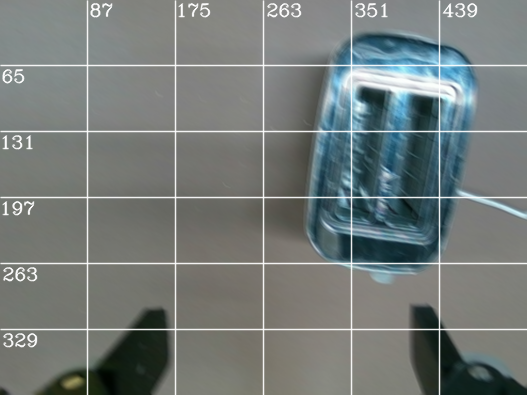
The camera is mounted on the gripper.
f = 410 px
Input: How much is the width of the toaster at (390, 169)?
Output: The toaster at (390, 169): about 6.1 in.
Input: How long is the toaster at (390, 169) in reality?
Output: Roughly 9.8 in at its longest.
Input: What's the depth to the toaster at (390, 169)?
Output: It's roughly 16.8 in from the lens.
